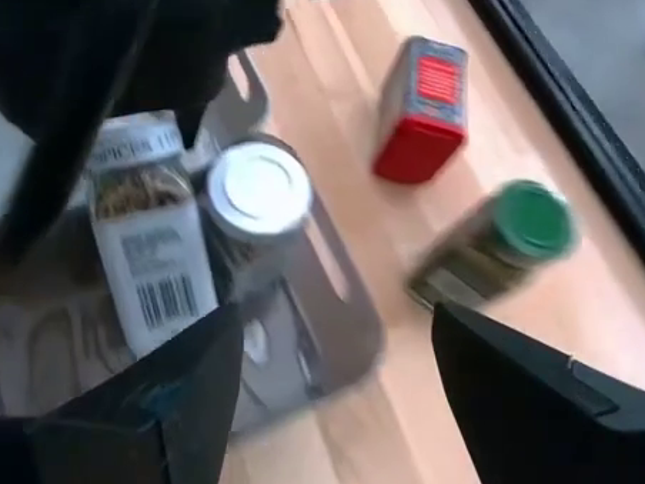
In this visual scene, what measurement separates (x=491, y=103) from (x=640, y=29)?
209.6 centimetres

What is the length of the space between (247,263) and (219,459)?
14.0 centimetres

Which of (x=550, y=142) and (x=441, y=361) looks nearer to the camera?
(x=441, y=361)

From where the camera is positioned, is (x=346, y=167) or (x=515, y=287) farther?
(x=346, y=167)

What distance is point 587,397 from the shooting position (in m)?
0.065

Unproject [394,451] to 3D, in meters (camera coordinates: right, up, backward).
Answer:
(0.043, -0.125, -0.279)

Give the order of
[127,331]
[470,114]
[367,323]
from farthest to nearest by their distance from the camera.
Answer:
1. [470,114]
2. [367,323]
3. [127,331]

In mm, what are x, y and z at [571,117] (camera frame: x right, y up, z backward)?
(213, 107, -407)

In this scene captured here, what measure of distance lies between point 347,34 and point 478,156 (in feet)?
0.516

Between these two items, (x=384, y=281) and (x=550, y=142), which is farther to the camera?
(x=550, y=142)

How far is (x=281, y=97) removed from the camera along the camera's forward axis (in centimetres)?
36.8

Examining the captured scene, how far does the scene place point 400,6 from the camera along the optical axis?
0.443 m

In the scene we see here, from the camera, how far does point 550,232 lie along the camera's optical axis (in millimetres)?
233

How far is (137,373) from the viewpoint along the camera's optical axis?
0.067m

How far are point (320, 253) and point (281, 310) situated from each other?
0.161ft

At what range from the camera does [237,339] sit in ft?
0.300

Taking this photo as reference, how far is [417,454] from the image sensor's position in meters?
0.282

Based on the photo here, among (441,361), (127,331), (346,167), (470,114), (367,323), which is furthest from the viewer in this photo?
(470,114)

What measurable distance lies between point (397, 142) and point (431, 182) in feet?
0.212

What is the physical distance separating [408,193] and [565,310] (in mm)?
142

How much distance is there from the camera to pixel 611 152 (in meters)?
0.400

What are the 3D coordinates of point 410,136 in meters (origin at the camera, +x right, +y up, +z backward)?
(0.057, 0.069, -0.308)

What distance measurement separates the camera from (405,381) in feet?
0.981
